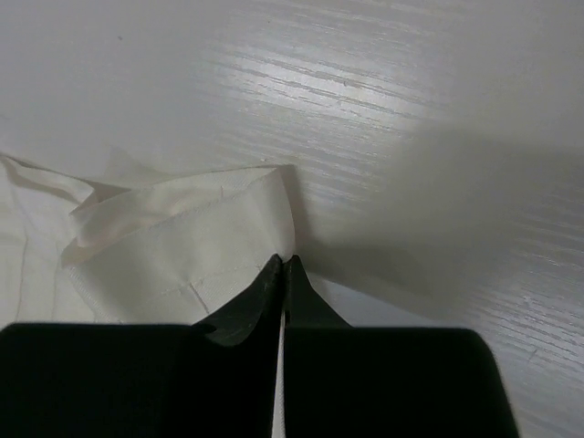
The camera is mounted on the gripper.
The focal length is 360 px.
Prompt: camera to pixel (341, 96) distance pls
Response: about 12.0 centimetres

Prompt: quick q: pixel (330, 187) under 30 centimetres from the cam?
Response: yes

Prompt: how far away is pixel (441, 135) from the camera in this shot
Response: about 11.1 centimetres

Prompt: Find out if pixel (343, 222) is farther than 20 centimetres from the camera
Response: no

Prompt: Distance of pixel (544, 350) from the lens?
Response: about 11.8 centimetres

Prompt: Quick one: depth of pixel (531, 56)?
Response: about 9.4 centimetres

